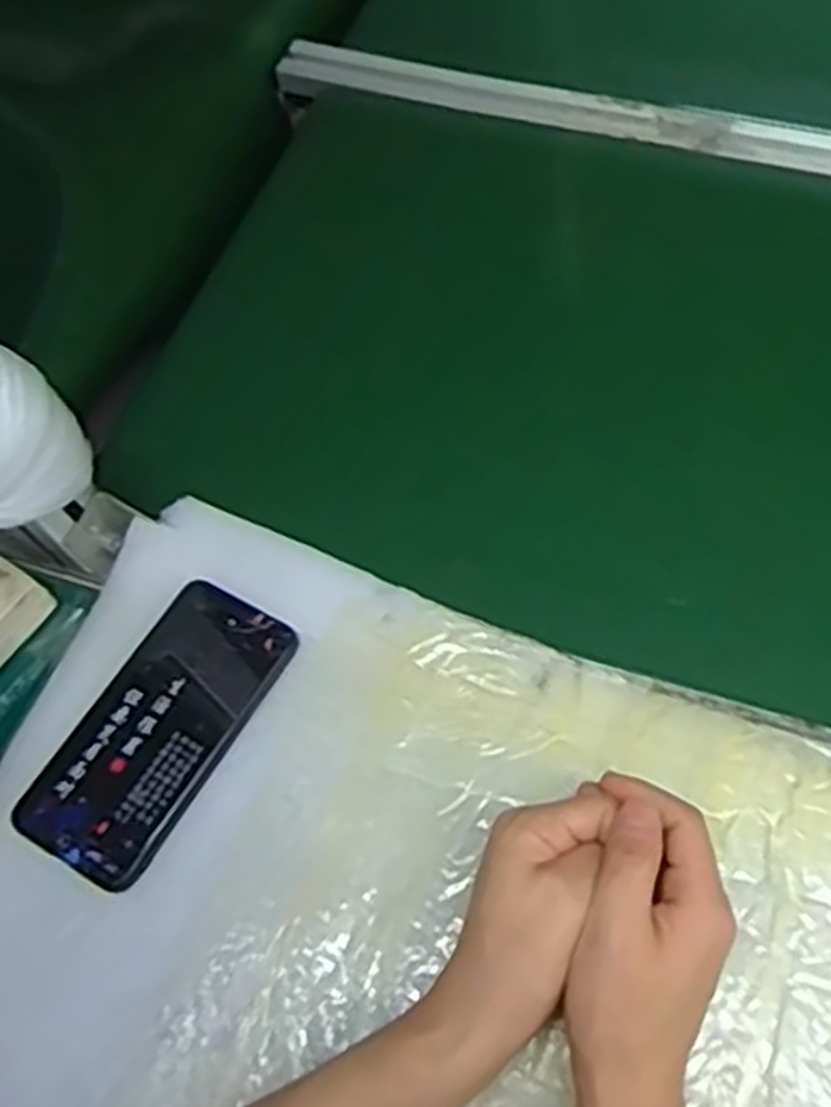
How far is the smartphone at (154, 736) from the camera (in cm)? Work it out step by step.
Opposite edges: (244, 600), (62, 861)
Physical size parallel to the image plane ≈ 16.8 cm
Size in the image = √((244 - 62)² + (861 - 600)²) = 318 px
Focal length ≈ 1010 px
Distance from the camera = focal length × physical size / size in the image = 1010 × 16.8 / 318 = 53.4 cm
